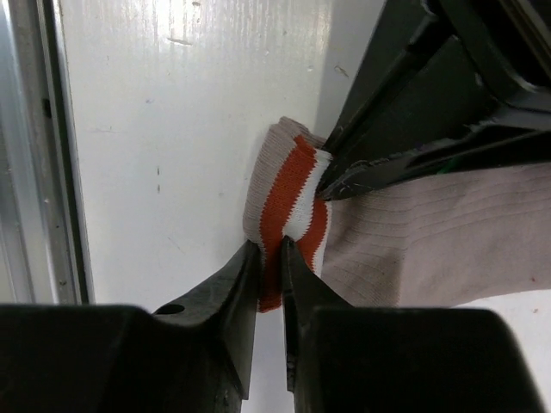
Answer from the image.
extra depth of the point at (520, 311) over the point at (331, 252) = 3 centimeters.
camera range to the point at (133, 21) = 13 centimeters.
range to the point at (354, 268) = 16 centimeters.
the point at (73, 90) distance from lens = 13 centimeters.
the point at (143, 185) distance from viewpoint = 15 centimeters.
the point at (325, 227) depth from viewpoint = 15 centimeters.
